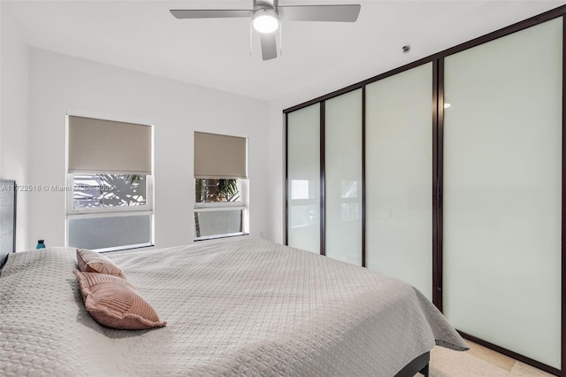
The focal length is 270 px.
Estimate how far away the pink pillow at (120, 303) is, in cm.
105.1
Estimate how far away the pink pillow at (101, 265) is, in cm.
136.0
